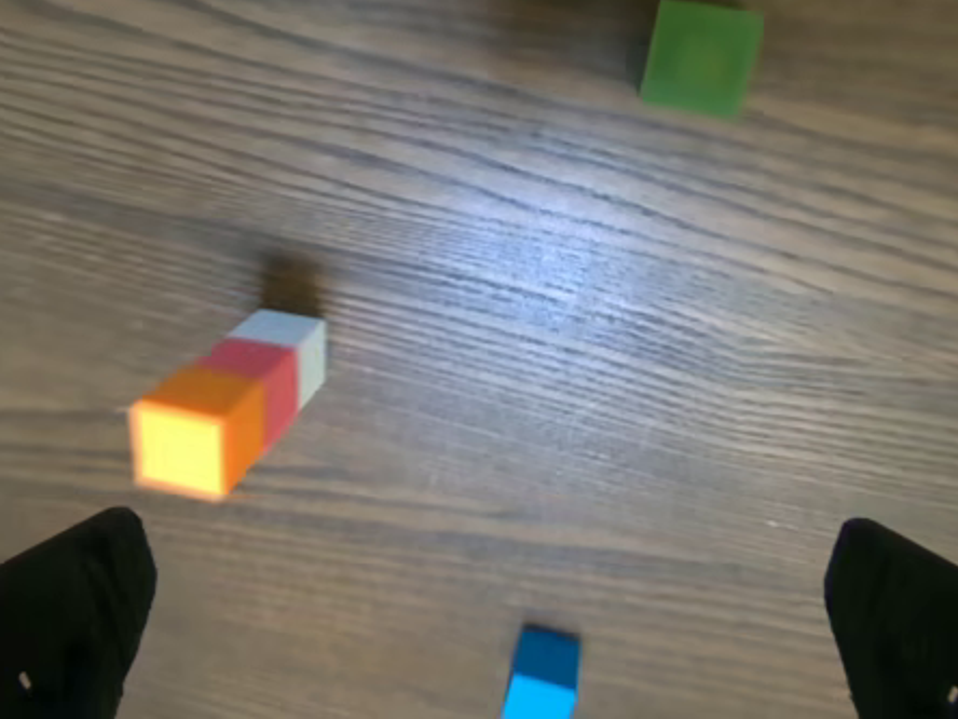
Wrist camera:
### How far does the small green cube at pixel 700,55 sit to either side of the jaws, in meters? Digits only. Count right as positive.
0.048

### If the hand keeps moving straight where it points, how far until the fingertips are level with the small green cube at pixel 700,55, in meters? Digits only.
0.138

